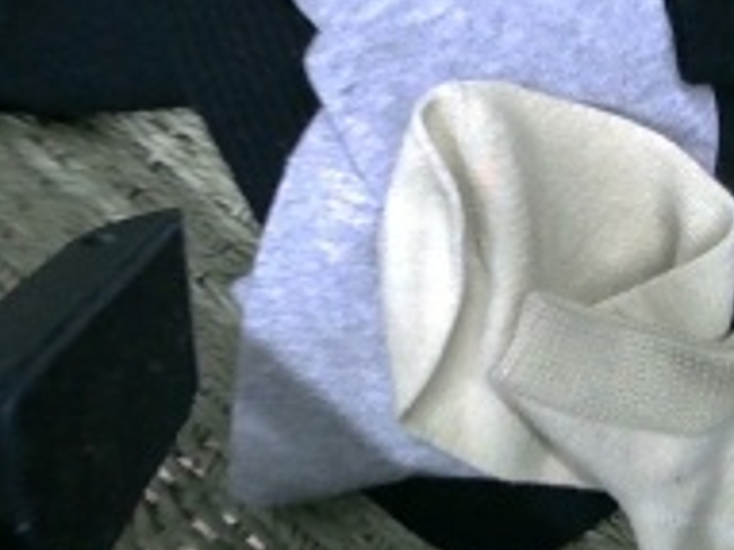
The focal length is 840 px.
- How far from the camera would you say the spot at [620, 186] is? I need it in meters. Number only.
= 0.159
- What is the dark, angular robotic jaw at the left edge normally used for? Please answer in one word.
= Grasping
- how far the point near [593, 317] from the spot at [224, 501]
I need it in meters. Number only.
= 0.103
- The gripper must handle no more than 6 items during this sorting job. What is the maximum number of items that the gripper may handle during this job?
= The gripper may handle a maximum of 6 items.
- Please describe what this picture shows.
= The picture shows cream, pale grey and black fabric items lying together on a woven surface, with a dark angular object at the left.
- What depth would a depth sensor at the camera report for the spot at [570, 140]? I need it in meters. Number only.
= 0.158
- depth from camera for the point near [593, 317]
I need it in meters. Number only.
= 0.152
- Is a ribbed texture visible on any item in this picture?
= Yes, it is.
